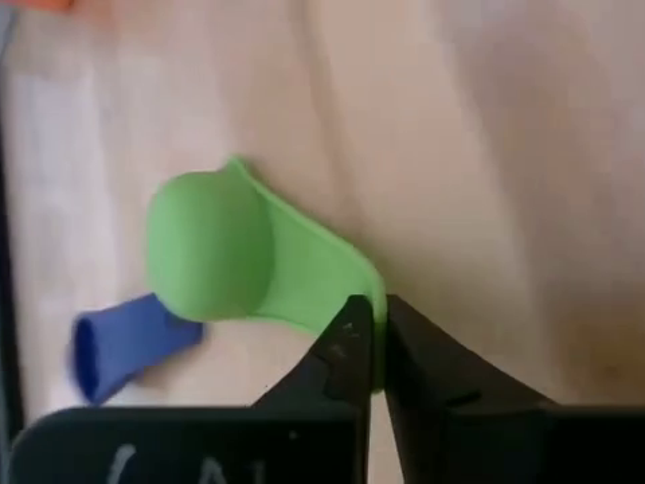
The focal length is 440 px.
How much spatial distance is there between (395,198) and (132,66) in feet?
0.694

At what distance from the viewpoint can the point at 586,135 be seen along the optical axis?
93mm

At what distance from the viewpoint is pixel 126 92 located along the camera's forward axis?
0.876 feet

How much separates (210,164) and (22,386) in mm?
386

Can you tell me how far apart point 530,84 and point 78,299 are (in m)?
0.327

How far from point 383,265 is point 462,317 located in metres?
0.029

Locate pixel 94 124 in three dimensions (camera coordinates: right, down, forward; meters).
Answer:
(-0.158, -0.081, 0.305)

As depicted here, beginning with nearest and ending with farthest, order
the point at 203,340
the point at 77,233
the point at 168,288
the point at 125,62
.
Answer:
the point at 168,288, the point at 203,340, the point at 125,62, the point at 77,233

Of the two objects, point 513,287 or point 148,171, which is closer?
point 513,287

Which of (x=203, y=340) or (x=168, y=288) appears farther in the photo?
(x=203, y=340)

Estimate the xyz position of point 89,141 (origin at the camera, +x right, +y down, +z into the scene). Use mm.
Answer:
(-164, -71, 311)

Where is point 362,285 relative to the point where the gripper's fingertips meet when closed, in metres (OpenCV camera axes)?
(-0.002, -0.007, 0.020)

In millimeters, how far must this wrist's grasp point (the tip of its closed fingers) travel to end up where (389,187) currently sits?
42

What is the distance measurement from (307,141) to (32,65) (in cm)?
40.1

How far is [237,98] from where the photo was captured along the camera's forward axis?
18.6 centimetres

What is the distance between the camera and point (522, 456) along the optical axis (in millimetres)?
39

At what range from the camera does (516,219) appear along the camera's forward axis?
0.103 metres

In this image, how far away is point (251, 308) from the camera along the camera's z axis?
0.162 meters

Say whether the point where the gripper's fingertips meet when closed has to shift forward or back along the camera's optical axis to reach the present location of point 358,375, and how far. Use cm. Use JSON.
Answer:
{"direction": "back", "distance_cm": 4.3}

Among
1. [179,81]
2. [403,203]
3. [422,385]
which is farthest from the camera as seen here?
[179,81]

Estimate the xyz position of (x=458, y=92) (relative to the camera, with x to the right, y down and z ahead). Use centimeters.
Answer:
(3.6, -4.0, 11.4)

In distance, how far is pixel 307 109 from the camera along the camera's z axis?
15.5 cm

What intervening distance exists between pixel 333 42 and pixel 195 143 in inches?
3.59

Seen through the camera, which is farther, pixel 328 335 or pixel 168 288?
pixel 168 288

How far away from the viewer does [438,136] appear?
0.119 meters

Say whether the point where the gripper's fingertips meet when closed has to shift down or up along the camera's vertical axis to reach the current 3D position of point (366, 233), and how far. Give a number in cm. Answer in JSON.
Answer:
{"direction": "up", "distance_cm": 2.3}

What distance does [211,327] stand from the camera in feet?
0.644
